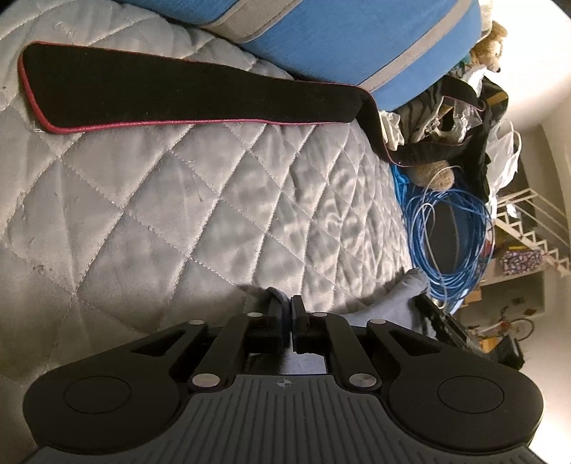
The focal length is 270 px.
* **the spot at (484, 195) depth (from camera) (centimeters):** 47.2
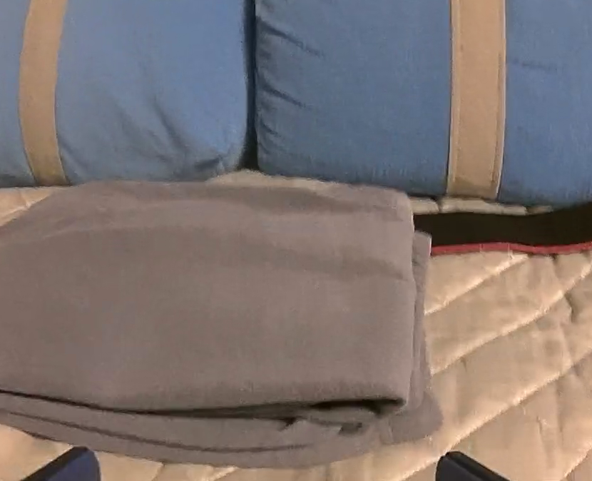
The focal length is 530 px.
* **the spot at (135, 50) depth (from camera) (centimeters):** 44.5
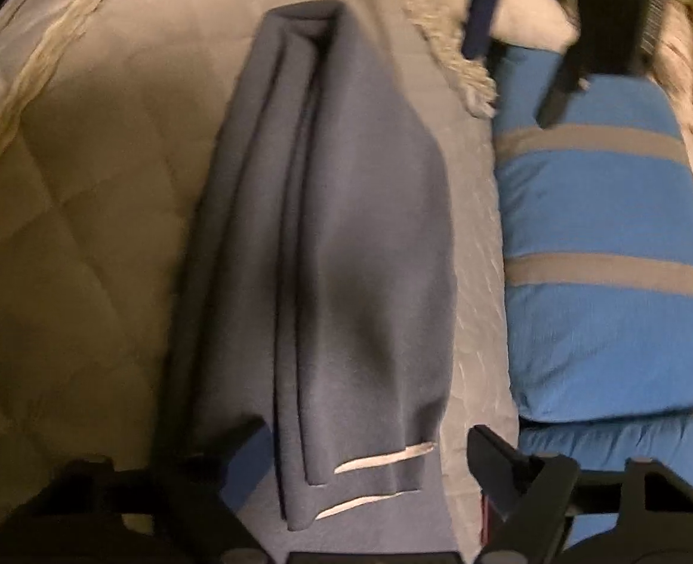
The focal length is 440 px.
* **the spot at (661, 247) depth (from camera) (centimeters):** 50.5
